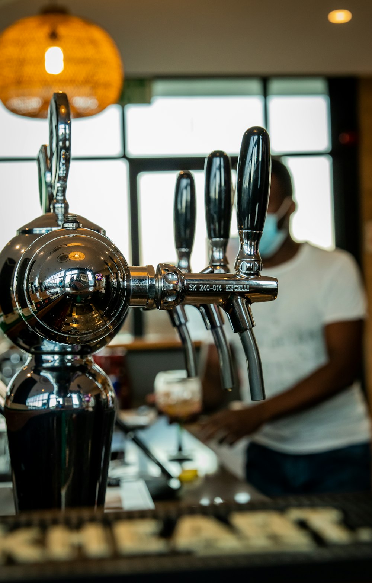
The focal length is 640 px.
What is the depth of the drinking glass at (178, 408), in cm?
175.4
